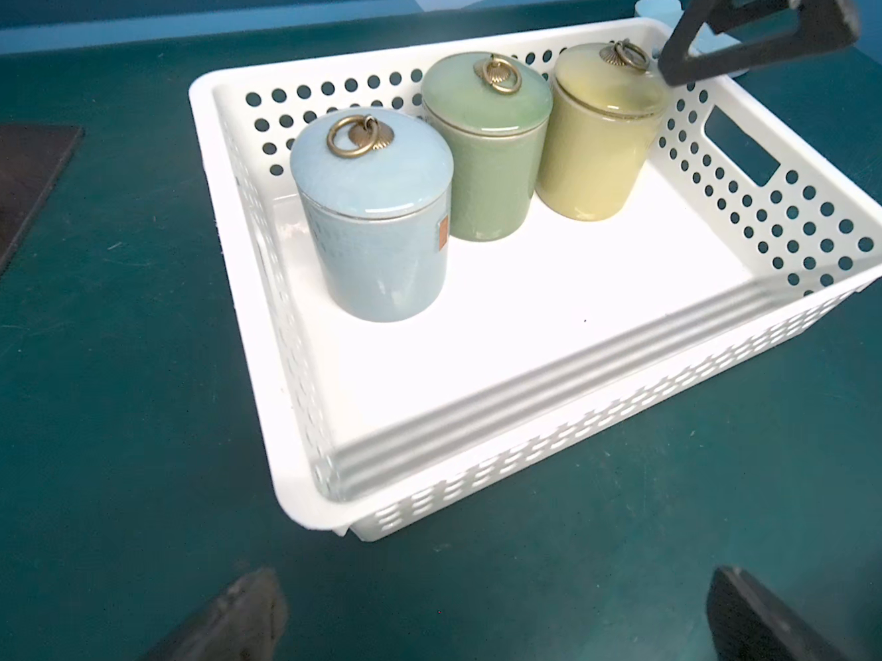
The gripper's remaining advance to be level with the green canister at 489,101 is 20.5 centimeters.
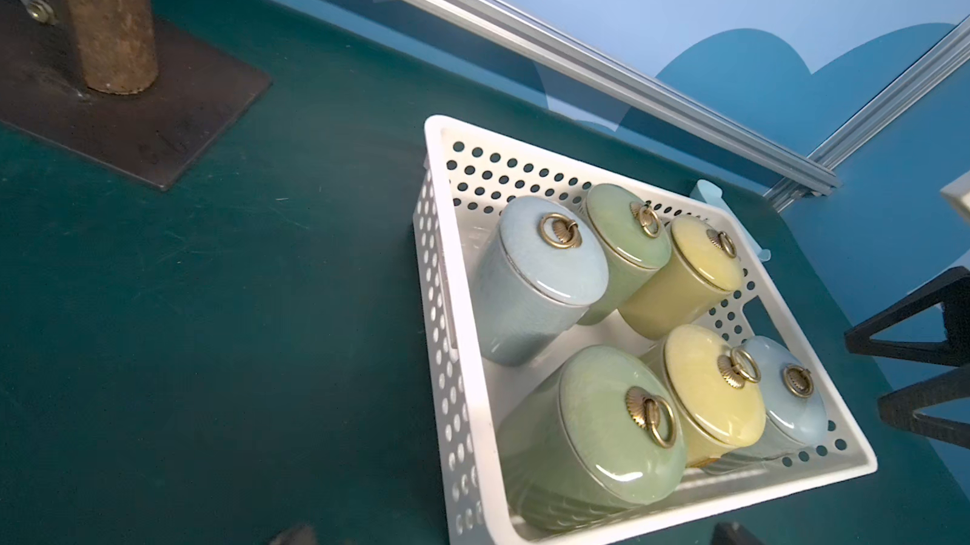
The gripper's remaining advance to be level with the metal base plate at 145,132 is 20.3 centimeters.
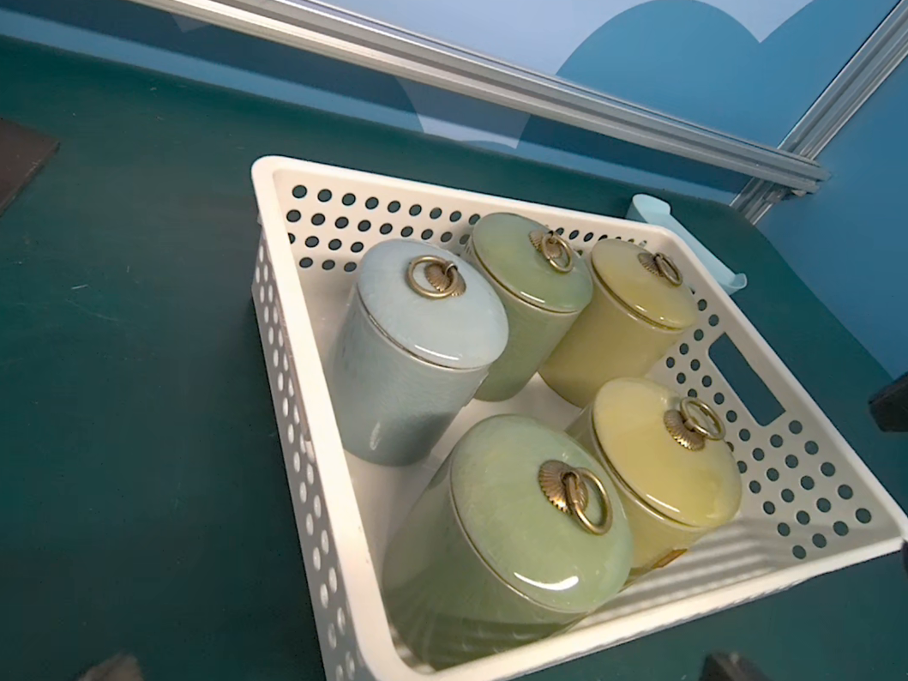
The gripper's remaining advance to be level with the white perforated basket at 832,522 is 20.1 centimeters.
